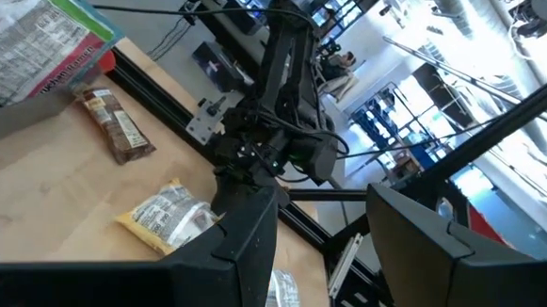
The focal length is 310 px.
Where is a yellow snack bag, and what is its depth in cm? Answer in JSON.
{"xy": [168, 220], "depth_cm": 38.8}
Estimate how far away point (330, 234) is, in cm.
78.0
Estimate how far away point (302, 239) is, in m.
0.715
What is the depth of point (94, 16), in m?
0.370
